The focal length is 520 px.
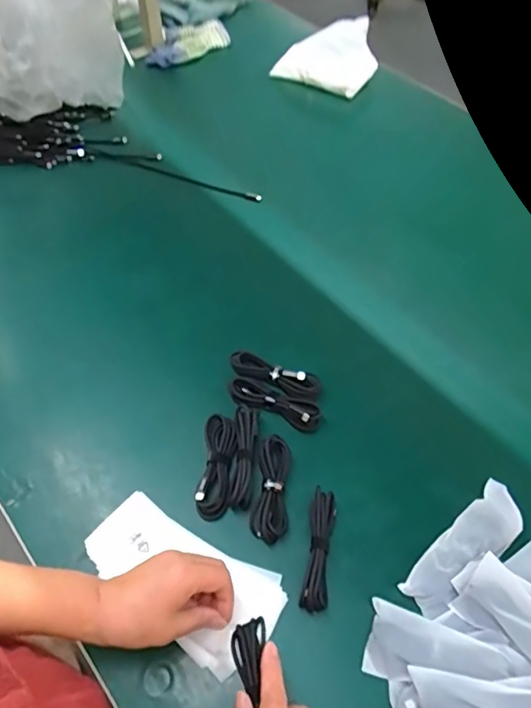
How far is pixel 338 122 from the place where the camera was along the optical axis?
101.2 cm

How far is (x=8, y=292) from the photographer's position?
73.6cm

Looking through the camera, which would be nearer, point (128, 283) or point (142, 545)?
point (142, 545)

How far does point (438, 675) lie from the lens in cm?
42.5

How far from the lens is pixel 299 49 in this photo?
105.2 centimetres

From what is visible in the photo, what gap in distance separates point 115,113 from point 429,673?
0.972 m

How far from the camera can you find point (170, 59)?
1.063 meters

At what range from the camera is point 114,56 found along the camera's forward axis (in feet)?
2.651

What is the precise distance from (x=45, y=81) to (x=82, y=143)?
119 mm

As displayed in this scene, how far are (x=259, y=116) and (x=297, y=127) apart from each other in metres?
0.075

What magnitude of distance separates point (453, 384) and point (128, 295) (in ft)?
1.526

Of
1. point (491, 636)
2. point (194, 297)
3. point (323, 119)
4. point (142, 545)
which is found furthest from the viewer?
point (323, 119)

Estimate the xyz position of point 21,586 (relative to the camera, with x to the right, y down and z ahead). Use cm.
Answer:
(-17.8, 16.9, 38.0)

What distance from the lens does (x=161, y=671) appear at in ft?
1.539

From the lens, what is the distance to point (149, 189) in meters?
0.805

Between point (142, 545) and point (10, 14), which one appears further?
point (10, 14)

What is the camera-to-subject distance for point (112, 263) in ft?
2.478

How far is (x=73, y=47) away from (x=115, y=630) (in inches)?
30.70

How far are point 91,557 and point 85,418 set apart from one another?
25.0 centimetres

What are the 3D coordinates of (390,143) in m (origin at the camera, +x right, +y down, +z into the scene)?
(0.241, -0.407, 1.007)

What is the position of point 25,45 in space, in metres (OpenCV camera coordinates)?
(-0.354, -0.456, 0.770)

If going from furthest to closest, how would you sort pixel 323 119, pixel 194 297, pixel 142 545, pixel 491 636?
pixel 323 119 > pixel 194 297 > pixel 142 545 > pixel 491 636
